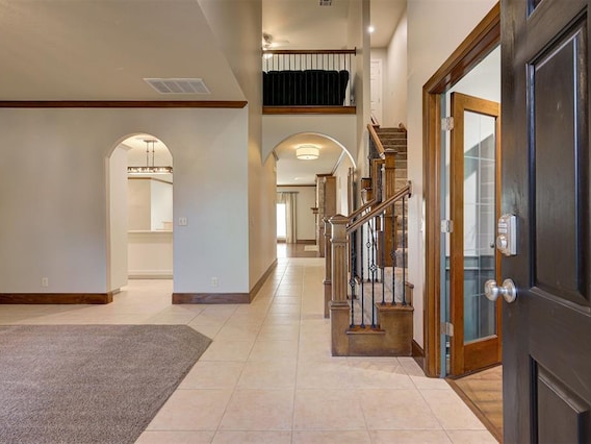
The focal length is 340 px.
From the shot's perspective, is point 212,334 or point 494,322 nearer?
point 494,322

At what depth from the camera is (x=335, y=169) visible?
9.66m

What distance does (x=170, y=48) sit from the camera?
3.00 meters

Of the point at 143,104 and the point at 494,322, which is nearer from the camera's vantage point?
the point at 494,322

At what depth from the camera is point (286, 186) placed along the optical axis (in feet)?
50.1

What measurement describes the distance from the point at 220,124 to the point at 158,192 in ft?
27.7

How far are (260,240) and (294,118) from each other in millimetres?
2052

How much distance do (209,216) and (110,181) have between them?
152 centimetres

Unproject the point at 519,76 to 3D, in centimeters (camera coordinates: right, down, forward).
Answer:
(59, -38, 88)

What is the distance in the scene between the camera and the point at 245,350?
2911mm

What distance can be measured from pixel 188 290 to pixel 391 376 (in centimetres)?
298

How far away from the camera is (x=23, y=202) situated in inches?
181

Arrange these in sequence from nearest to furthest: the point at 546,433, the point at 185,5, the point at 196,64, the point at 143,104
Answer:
1. the point at 546,433
2. the point at 185,5
3. the point at 196,64
4. the point at 143,104

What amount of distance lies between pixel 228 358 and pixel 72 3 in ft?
9.13

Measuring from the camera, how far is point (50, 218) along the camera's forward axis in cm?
459

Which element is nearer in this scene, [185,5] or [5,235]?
[185,5]

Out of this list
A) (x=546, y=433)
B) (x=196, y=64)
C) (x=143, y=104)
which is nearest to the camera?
(x=546, y=433)

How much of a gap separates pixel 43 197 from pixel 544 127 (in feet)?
17.8

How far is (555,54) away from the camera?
744 millimetres

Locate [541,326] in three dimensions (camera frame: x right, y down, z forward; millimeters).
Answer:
(579, 246, 790)

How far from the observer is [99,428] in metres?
1.86

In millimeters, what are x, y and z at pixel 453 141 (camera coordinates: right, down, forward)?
(1057, -540, 2269)

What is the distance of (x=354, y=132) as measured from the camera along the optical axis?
18.1 feet
